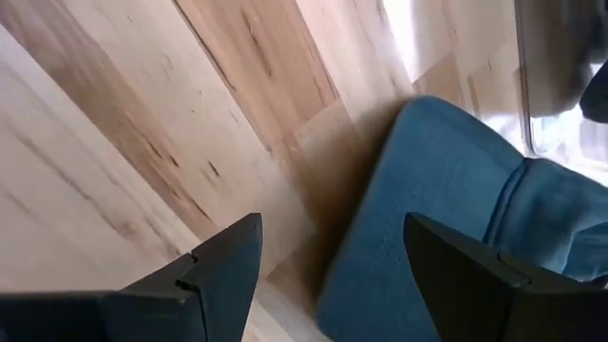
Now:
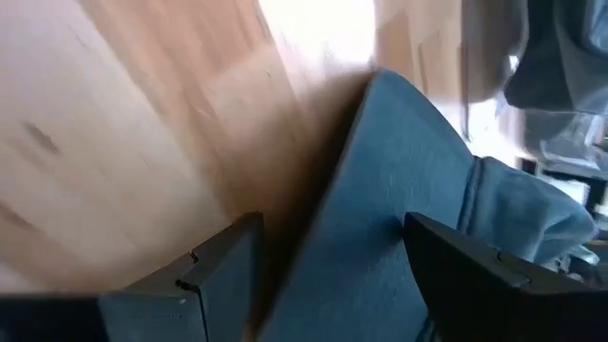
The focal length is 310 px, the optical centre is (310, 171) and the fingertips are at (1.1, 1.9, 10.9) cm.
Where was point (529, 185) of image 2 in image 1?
[576, 188]
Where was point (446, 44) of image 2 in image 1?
[499, 71]
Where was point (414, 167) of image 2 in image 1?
[441, 177]
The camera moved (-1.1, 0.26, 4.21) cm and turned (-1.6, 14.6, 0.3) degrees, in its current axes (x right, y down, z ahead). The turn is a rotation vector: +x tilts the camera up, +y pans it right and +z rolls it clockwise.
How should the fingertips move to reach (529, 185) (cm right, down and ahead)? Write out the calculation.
Match in image 1: (576, 188)
Lens distortion: small
Without the rotation = (576, 188) rotated by (1.6, -14.6, -0.3) degrees = (461, 176)
Disparity in x = 461 - 529 = -68 px
Pixels from centre = 461 - 310 = 151 px
Depth = (focal length · move right - pixels from centre · move ahead) / disparity = (310 · (-1.1) - 151 · 4.21) / (-68) = (-341 - 635.71) / (-68) = -976.71 / (-68) = 14.4 cm
Right of the camera = (x - centre x) · depth / focal length = (529 - 310) · 14.4 / 310 = 10.2 cm
Down from the camera = (y - centre y) · depth / focal length = (185 - 171) · 14.4 / 310 = 0.7 cm
Offset = (right, down, depth) - fingertips = (10.2, 0.7, 14.4) - (1.1, 1.9, 10.9) = (9.1, -1.2, 3.5) cm
Would closing now pinch that exact spot? no
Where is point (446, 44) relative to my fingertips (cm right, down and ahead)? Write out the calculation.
Match in image 1: (499, 71)
Lens distortion: small
Without the rotation = (499, 71) rotated by (1.6, -14.6, -0.3) degrees = (404, 72)
Disparity in x = 404 - 446 = -42 px
Pixels from centre = 404 - 310 = 94 px
Depth = (focal length · move right - pixels from centre · move ahead) / disparity = (310 · (-1.1) - 94 · 4.21) / (-42) = (-341 - 395.74) / (-42) = -736.74 / (-42) = 17.5 cm
Right of the camera = (x - centre x) · depth / focal length = (446 - 310) · 17.5 / 310 = 7.7 cm
Down from the camera = (y - centre y) · depth / focal length = (44 - 171) · 17.5 / 310 = -7.2 cm
Offset = (right, down, depth) - fingertips = (7.7, -7.2, 17.5) - (1.1, 1.9, 10.9) = (6.6, -9.1, 6.6) cm
Would closing now pinch that exact spot? no
